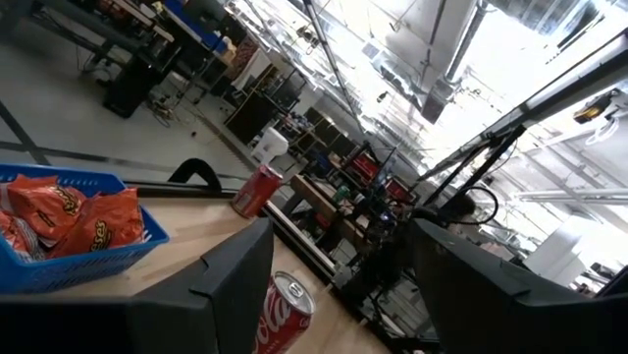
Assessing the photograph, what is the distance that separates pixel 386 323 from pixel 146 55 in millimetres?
3531

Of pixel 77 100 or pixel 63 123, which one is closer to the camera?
pixel 63 123

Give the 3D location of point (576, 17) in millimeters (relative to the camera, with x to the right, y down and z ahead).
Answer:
(1733, -1078, 2092)

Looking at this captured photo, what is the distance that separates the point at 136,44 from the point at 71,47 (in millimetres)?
806

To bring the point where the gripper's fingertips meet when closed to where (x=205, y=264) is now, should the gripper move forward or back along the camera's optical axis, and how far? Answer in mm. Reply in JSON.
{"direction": "back", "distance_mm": 39}

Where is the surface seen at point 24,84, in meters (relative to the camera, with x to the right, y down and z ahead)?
(-2.108, -0.689, 2.273)

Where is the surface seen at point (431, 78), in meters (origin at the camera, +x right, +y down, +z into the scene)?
(1.650, -1.449, 4.533)

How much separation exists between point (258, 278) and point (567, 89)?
2.681 metres

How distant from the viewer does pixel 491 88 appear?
356.6cm

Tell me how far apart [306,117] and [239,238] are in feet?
17.949

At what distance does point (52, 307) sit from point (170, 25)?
4.595 metres

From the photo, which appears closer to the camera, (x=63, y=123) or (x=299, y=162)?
(x=63, y=123)

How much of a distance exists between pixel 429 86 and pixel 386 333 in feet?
15.085

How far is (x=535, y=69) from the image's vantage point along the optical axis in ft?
9.164

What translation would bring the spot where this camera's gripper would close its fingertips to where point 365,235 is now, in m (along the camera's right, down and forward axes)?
(0.087, 0.091, 0.517)

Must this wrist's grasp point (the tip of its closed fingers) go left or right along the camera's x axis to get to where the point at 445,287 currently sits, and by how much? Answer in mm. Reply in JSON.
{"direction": "right", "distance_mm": 24}

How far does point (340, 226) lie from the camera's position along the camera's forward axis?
1.784 meters

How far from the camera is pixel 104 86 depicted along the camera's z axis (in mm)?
3339

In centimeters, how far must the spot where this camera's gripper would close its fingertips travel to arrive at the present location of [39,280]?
26.9

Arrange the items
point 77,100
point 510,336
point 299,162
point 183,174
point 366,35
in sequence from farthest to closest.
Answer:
point 299,162 → point 366,35 → point 77,100 → point 183,174 → point 510,336

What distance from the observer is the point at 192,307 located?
50mm

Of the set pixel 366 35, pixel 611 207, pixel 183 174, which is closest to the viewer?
pixel 183 174

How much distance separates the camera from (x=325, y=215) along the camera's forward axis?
1808mm

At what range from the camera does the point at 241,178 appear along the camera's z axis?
165.88 inches

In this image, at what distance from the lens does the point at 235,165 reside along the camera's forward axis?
4460 mm

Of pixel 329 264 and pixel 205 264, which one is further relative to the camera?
pixel 329 264

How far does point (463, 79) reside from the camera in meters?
3.875
